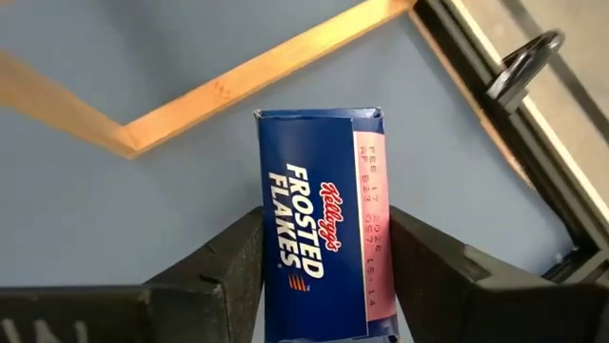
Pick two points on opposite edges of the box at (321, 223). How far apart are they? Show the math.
Physical size ≈ 3.7 cm
Endpoints: (265, 226), (388, 220)
Apparent size = √((388 - 265)² + (226 - 220)²) = 123 px
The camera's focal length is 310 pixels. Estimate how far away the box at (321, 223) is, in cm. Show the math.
Depth = focal length × physical size / apparent size = 310 × 3.7 / 123 = 9.3 cm
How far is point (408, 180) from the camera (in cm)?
23.6
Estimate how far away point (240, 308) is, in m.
0.066
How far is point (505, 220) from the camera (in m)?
0.239
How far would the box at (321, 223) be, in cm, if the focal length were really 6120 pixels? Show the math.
Depth = focal length × physical size / apparent size = 6120 × 3.7 / 123 = 184.1 cm
